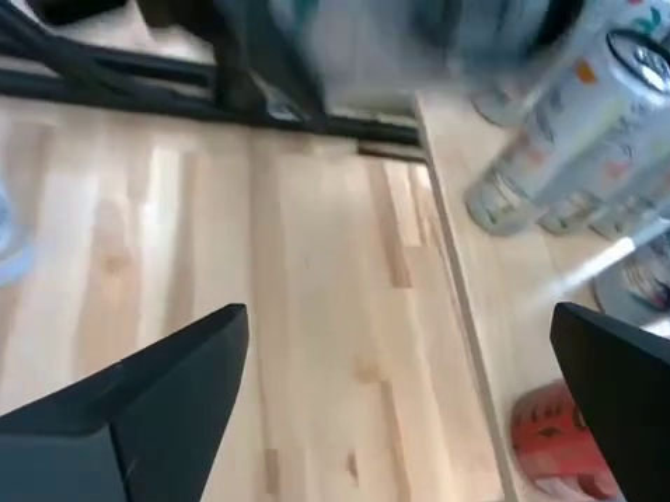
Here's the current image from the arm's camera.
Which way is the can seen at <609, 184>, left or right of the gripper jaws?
right

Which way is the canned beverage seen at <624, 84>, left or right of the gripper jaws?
right

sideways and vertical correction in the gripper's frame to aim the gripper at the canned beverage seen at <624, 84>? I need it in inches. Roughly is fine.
5 right / 2 up

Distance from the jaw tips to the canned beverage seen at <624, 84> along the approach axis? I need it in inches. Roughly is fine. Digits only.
6

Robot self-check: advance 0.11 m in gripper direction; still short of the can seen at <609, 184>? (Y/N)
Y.

